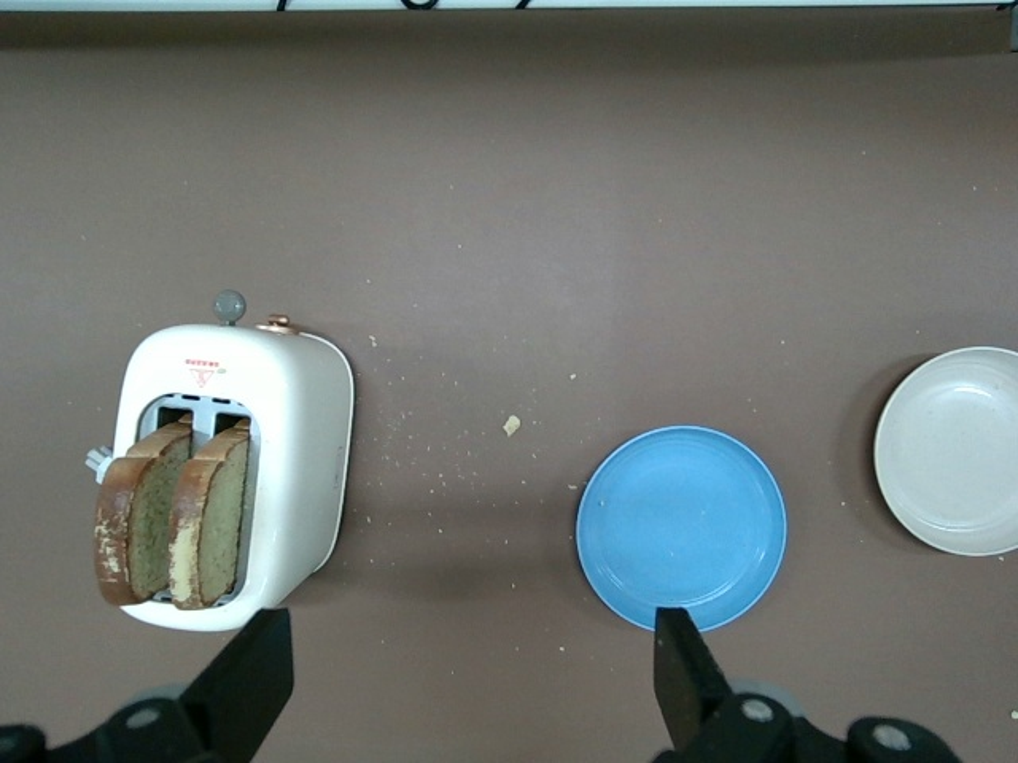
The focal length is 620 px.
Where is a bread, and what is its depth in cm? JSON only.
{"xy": [132, 507], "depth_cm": 37.0}
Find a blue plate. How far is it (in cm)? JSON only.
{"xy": [679, 523], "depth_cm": 59.7}
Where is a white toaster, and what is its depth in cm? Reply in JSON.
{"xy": [274, 374], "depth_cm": 43.8}
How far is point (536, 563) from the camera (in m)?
0.603
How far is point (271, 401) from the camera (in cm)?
43.6
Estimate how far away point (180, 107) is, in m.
0.587
